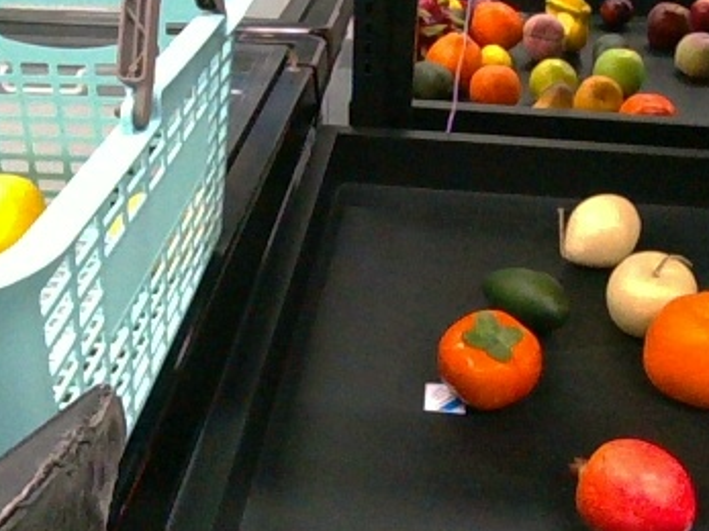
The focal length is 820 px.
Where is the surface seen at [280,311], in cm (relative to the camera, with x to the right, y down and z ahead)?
(-6.4, 4.0, 72.1)

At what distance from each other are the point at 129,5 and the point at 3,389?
0.162 meters

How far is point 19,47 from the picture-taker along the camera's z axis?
57.8 centimetres

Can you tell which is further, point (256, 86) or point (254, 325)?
point (256, 86)

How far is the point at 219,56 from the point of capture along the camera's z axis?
0.508m

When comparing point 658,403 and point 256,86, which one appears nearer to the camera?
point 658,403

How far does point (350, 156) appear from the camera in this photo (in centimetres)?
103.2

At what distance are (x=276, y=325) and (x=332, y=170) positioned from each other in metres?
0.338

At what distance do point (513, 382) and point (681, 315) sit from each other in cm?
15.9

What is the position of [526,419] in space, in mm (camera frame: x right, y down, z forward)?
(147, 132, 696)

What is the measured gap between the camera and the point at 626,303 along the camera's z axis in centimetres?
77.5

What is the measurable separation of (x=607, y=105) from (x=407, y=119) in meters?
0.343

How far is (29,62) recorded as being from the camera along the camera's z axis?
584mm

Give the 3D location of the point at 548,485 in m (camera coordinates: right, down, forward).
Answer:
(0.151, 0.171, 0.634)

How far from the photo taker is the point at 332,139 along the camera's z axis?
1.004 metres

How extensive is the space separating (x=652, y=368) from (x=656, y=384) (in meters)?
0.018

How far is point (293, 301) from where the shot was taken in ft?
2.559

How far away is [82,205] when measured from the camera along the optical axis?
0.284m

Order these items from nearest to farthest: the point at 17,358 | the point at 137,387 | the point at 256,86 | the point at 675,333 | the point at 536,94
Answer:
the point at 17,358 → the point at 137,387 → the point at 675,333 → the point at 256,86 → the point at 536,94

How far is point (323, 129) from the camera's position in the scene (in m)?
1.031

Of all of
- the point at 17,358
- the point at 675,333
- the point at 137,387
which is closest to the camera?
the point at 17,358

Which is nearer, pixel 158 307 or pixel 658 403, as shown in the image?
pixel 158 307

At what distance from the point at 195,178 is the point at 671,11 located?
1330mm
